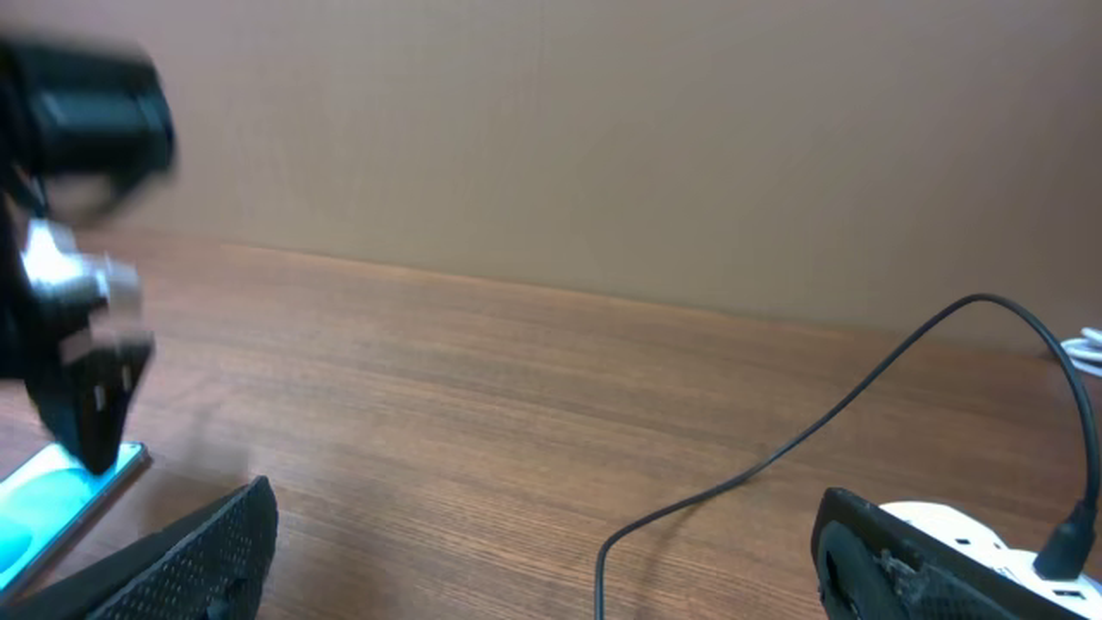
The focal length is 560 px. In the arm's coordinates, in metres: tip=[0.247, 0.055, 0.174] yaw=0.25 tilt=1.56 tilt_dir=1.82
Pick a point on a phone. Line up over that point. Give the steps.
Phone: pixel (52, 493)
Where the gripper would land: below the image
Error right in the image ≈ -0.284 m
Error up in the image ≈ 0.173 m
Image right, in the arm's axes = (cos(yaw), sin(yaw)) = (cos(0.25), sin(0.25)) = (0.969, 0.247)
Image up, in the arm's axes = (-sin(yaw), cos(yaw)) = (-0.247, 0.969)
Move = error right · image right + error up · image up = -0.284 · (0.969, 0.247) + 0.173 · (-0.247, 0.969) = (-0.318, 0.097) m
Target = tip + move = (0.247, 0.055) + (-0.318, 0.097) = (-0.071, 0.152) m
Length of the move = √((-0.318)² + 0.097²) = 0.332 m
Lined up already (within 0.02 m)? 0.332 ≥ 0.02, so no
